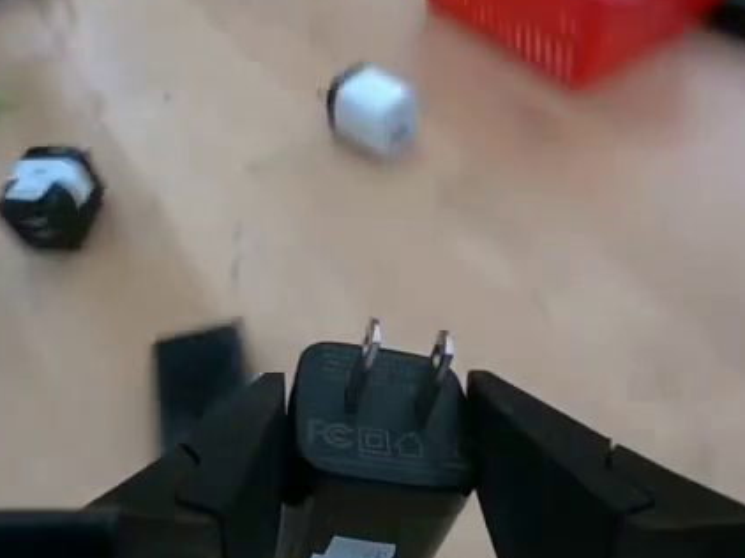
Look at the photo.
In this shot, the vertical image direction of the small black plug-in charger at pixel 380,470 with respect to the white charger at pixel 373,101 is down.
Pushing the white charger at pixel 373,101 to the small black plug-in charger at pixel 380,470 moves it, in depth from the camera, closer
